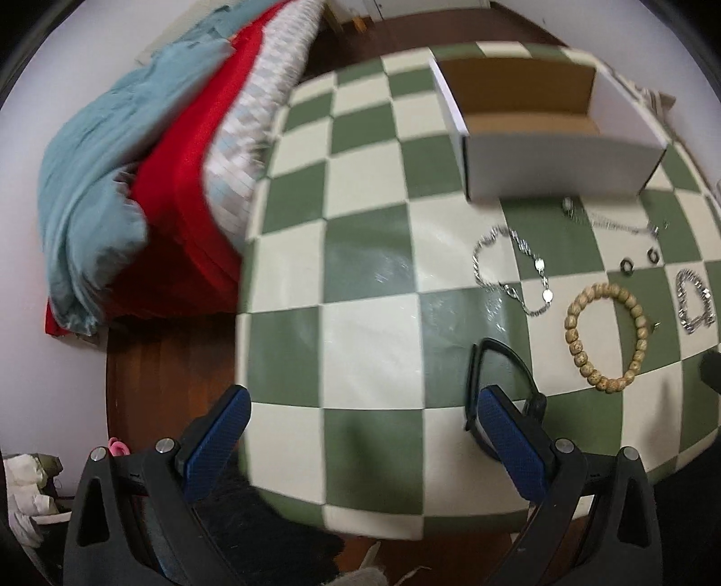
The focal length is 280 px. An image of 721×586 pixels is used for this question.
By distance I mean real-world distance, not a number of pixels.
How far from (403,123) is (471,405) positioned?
0.272 m

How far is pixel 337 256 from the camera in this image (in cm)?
22.7

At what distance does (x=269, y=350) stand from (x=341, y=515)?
0.150 metres

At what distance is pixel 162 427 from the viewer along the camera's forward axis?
34.20 inches

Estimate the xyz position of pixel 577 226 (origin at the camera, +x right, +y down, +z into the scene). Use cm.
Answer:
(16.9, -6.3, 16.3)

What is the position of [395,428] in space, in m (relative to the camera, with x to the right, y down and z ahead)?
(0.022, 0.084, 0.177)

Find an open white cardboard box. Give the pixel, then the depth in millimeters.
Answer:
(550, 135), 118 millimeters

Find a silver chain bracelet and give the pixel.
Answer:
(509, 271)

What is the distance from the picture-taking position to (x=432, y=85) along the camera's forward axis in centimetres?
24.9

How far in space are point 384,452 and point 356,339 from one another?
85 mm

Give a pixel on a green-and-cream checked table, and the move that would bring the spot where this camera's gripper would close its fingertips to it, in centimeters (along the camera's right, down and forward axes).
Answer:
(361, 343), offset (-0.1, -0.7, 7.0)

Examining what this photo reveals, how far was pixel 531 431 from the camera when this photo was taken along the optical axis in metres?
0.072

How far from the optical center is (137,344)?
1.053 m

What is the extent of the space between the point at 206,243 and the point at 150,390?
3.415 feet

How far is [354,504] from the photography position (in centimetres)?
16.9

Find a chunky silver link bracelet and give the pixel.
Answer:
(696,298)

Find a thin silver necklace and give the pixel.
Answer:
(609,221)

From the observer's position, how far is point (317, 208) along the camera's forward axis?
0.817 ft

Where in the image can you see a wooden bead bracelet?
(604, 334)

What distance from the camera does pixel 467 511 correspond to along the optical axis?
14.2 centimetres

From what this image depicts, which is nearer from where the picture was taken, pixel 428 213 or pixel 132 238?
pixel 428 213

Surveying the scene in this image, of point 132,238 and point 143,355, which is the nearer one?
point 132,238

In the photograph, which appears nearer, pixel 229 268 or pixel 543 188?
pixel 543 188
